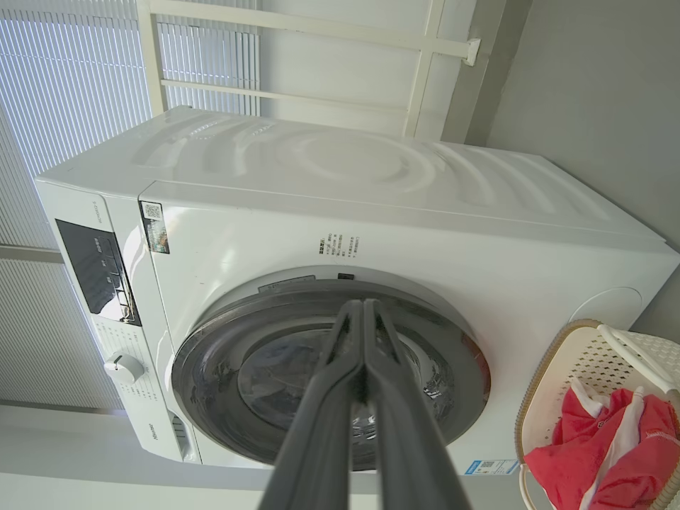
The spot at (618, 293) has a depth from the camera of 18.3 inches.
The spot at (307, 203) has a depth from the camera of 17.2 inches.
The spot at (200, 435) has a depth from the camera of 24.1 inches.
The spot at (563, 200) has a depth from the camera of 21.7 inches.
